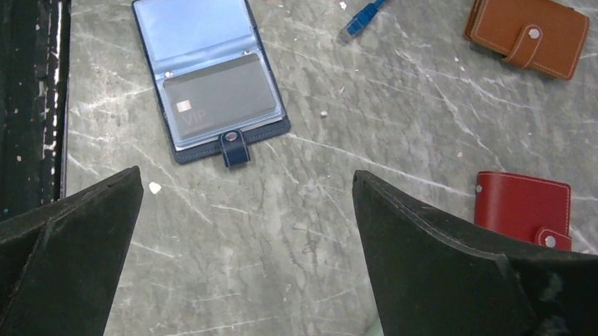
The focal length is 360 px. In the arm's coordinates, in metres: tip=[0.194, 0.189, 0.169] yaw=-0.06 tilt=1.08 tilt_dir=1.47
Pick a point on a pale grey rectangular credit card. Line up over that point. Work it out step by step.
Pale grey rectangular credit card: at (221, 94)
Going straight down, the gripper lands at: (237, 196)
Error right in the picture ~ -0.016 m
Error up in the picture ~ 0.085 m
Picture right, in the arm's axes = (cos(yaw), sin(yaw)) = (cos(-0.06), sin(-0.06)) = (0.998, -0.060)
Picture up, in the arm's axes = (-sin(yaw), cos(yaw)) = (0.060, 0.998)
Move = error right * picture right + error up * picture up = -0.016 * (0.998, -0.060) + 0.085 * (0.060, 0.998) = (-0.011, 0.086) m
Goal = tip + move = (0.194, 0.189) + (-0.011, 0.086) = (0.183, 0.275) m
Distance to move = sqrt((-0.011)**2 + 0.086**2) = 0.087 m
Lined up already (within 0.02 m)? 0.087 >= 0.02, so no
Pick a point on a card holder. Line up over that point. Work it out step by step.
Card holder: at (521, 25)
Going straight down, the gripper lands at: (237, 196)
Error right in the picture ~ 0.266 m
Error up in the picture ~ 0.159 m
Picture right, in the arm's axes = (cos(yaw), sin(yaw)) = (cos(-0.06), sin(-0.06)) = (0.998, -0.060)
Picture up, in the arm's axes = (-sin(yaw), cos(yaw)) = (0.060, 0.998)
Move = error right * picture right + error up * picture up = 0.266 * (0.998, -0.060) + 0.159 * (0.060, 0.998) = (0.275, 0.143) m
Goal = tip + move = (0.194, 0.189) + (0.275, 0.143) = (0.469, 0.332) m
Distance to move = sqrt(0.275**2 + 0.143**2) = 0.310 m
Lined up already (within 0.02 m)? 0.310 >= 0.02, so no
